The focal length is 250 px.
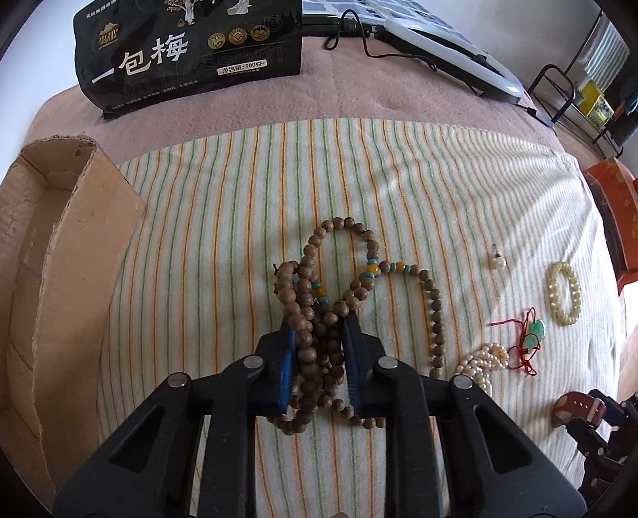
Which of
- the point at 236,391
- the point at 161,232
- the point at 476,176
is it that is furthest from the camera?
the point at 476,176

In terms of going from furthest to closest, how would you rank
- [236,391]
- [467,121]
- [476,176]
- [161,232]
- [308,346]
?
[467,121] → [476,176] → [161,232] → [308,346] → [236,391]

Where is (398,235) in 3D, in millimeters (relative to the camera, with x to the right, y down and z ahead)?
(47, -14, 141)

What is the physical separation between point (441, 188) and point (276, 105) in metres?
0.146

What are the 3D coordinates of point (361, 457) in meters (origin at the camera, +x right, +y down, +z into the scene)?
(0.023, 0.105, 0.099)

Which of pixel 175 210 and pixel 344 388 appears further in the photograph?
pixel 175 210

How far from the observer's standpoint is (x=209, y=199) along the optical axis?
13.9cm

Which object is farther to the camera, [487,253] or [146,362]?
[487,253]

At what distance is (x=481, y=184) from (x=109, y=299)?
27.5 cm

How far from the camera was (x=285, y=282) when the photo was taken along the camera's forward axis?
0.115 metres

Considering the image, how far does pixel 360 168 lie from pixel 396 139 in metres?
0.048

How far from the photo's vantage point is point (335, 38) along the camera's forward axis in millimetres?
239

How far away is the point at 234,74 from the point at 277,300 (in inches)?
8.20

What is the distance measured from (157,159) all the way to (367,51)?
278mm

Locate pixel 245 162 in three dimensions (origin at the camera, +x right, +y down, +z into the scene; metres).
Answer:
(-0.048, -0.063, 0.150)

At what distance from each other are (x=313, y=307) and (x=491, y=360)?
0.117 meters

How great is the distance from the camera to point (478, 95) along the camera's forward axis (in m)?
0.226

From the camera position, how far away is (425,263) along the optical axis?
137 mm

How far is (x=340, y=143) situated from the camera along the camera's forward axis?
16.0cm

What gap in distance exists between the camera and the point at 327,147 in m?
0.158

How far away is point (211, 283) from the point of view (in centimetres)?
12.3

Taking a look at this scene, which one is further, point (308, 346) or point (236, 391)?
point (308, 346)

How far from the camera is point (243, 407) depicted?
0.058m
